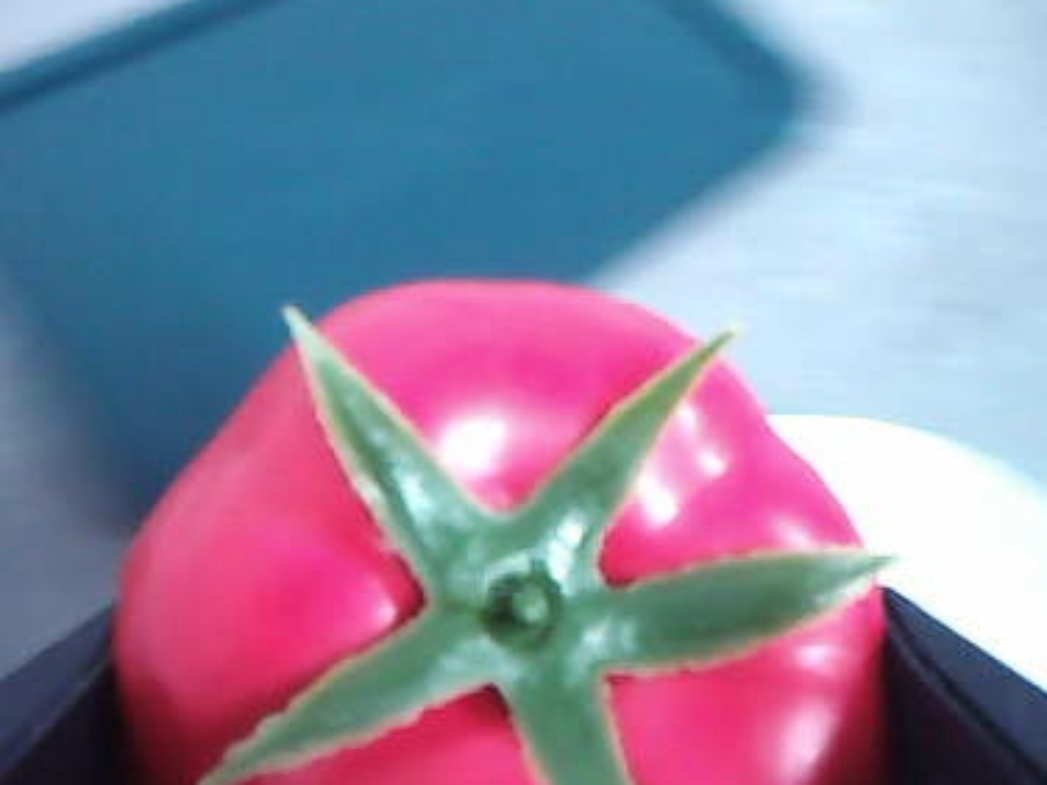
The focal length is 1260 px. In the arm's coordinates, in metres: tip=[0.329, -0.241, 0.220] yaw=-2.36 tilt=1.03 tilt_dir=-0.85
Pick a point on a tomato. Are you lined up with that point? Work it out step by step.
Tomato: pixel (505, 775)
Spot straight below the gripper: (521, 631)
Gap right in the image ≈ -0.003 m
Gap up in the image ≈ -0.018 m
Image right, in the arm's axes = (cos(yaw), sin(yaw)) = (cos(-2.36), sin(-2.36)) = (-0.710, -0.704)
Image up, in the arm's axes = (-sin(yaw), cos(yaw)) = (0.704, -0.710)
Move = gap right · image right + gap up · image up = -0.003 · (-0.710, -0.704) + (-0.018) · (0.704, -0.710) = (-0.011, 0.015) m
New position = tip + move = (0.329, -0.241) + (-0.011, 0.015) = (0.318, -0.226) m
Distance to move = √((-0.011)² + 0.015²) = 0.019 m
Lined up (within 0.02 m)? 0.019 < 0.02, so yes
